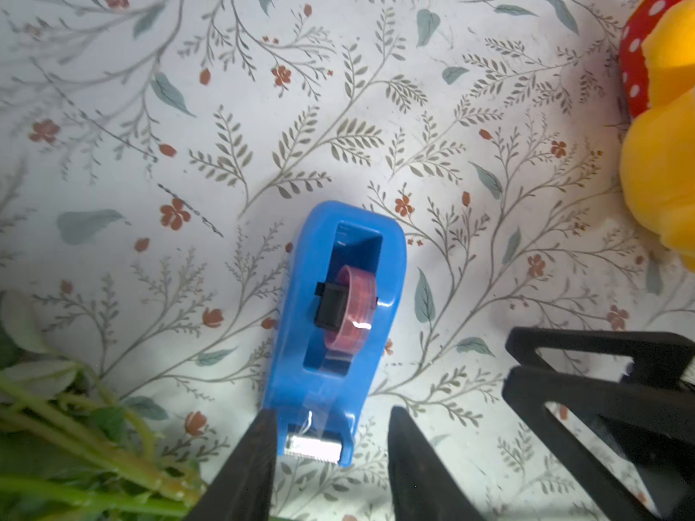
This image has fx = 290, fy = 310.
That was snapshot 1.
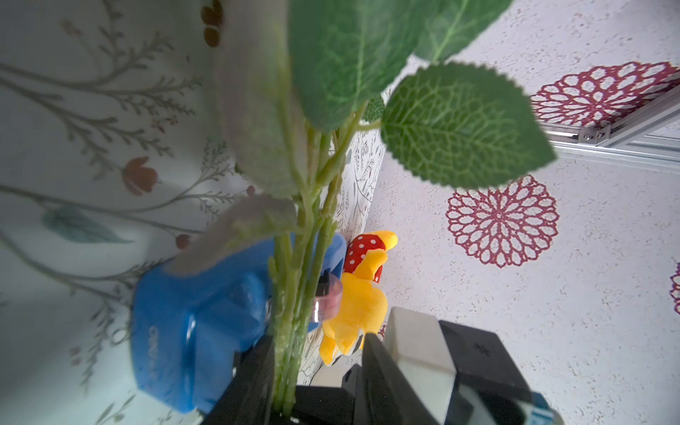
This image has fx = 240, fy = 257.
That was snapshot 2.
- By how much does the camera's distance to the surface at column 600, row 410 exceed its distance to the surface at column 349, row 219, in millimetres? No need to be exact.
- 68 mm
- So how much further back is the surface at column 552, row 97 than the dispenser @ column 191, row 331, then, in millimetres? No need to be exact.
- 338 mm
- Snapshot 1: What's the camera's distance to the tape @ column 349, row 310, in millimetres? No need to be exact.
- 122 mm
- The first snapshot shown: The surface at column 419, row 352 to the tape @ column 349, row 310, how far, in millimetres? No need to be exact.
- 79 mm
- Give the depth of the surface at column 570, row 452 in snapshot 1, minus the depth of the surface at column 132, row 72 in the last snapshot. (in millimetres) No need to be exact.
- 48 mm
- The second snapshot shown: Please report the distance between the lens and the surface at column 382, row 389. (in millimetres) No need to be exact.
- 71 mm
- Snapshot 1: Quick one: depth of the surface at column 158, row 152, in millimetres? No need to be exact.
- 162 mm
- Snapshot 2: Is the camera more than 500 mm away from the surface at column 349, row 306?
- No
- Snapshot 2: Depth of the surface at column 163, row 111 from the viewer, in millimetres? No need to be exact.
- 74 mm
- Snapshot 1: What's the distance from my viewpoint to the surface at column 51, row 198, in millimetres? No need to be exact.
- 149 mm
